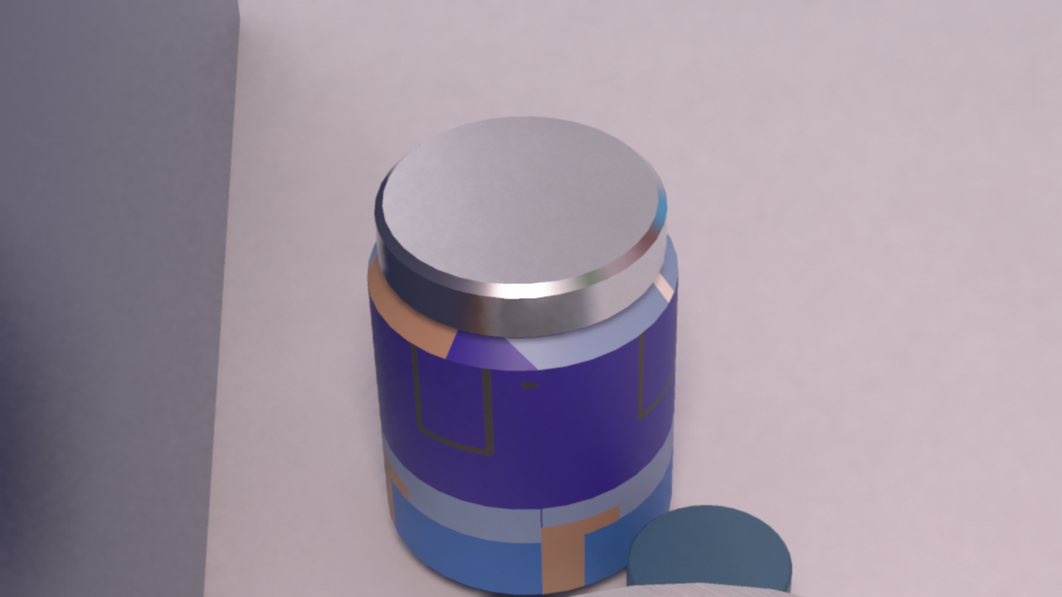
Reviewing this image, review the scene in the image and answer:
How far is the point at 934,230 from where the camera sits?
61.5 cm

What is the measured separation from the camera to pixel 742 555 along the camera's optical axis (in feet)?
1.58

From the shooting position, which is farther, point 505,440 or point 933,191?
point 933,191

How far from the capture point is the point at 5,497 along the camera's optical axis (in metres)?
0.30

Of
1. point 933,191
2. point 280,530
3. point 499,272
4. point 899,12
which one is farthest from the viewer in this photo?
point 899,12

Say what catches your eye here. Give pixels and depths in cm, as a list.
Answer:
- jar (524, 351): 45.9 cm

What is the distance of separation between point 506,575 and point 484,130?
10.4 cm

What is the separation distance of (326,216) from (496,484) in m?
0.17

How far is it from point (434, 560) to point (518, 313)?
84mm

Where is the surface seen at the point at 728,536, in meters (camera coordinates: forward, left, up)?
(0.487, -0.045, -0.054)

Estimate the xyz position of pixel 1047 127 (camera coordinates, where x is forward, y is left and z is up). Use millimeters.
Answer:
(652, -157, 52)

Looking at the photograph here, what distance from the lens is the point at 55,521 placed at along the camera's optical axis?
0.33 meters

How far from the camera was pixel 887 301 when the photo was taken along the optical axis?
0.59 meters

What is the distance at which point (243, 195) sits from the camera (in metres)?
0.64

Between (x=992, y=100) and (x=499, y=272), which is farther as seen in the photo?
(x=992, y=100)

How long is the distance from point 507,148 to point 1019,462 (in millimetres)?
160

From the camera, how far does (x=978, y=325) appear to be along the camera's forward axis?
0.58 metres

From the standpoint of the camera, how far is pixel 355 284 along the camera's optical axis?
0.60 m
